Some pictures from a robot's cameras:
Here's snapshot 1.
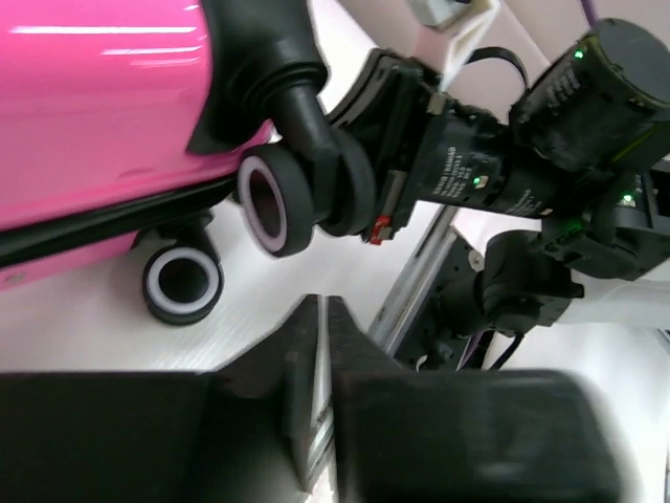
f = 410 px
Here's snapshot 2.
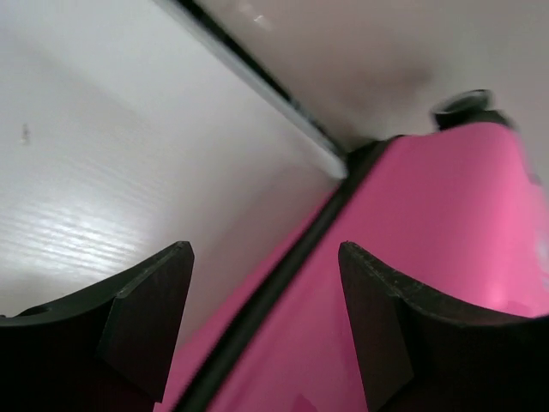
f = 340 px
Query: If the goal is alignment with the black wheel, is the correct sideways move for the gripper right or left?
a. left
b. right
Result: b
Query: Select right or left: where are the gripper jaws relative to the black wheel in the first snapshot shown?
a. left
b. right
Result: b
